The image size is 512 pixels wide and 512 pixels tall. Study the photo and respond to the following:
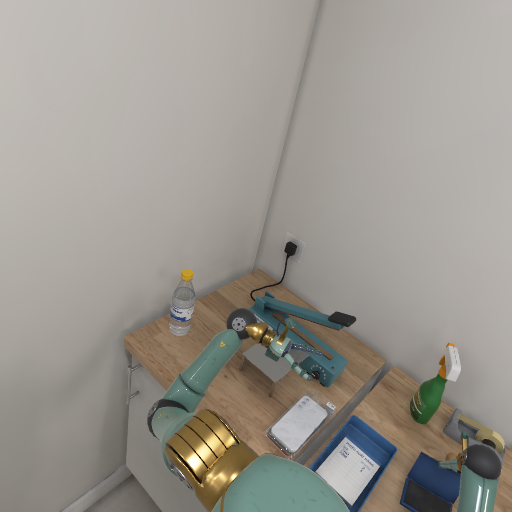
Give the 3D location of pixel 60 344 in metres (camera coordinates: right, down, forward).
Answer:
(-0.491, 0.222, 1.067)

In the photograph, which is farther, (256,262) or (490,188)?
(256,262)

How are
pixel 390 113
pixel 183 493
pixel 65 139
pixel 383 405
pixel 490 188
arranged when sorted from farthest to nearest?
pixel 183 493
pixel 383 405
pixel 390 113
pixel 490 188
pixel 65 139

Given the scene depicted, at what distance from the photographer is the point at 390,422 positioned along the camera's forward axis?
1136 mm

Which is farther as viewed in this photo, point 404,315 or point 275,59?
point 404,315

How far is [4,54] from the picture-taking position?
25.71 inches

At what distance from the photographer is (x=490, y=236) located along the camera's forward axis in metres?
1.02

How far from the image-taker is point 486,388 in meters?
1.14

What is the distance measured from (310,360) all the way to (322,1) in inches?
37.79

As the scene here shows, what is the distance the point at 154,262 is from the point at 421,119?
780 mm

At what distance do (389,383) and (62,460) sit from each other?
1042mm

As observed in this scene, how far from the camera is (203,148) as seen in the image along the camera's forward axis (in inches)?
42.55

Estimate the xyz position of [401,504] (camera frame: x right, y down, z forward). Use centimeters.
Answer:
(32.7, 55.8, 95.5)

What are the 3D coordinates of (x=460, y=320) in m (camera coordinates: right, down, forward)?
(0.544, 0.172, 1.132)

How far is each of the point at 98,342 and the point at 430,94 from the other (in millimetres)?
1064

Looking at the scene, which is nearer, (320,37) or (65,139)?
(65,139)

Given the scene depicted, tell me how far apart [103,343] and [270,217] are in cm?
67.1

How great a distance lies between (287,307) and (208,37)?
71.6cm

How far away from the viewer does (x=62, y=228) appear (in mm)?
894

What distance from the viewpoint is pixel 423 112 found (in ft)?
3.38

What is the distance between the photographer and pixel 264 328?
888mm

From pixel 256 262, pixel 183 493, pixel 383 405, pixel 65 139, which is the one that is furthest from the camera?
pixel 256 262

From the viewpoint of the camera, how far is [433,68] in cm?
98.6
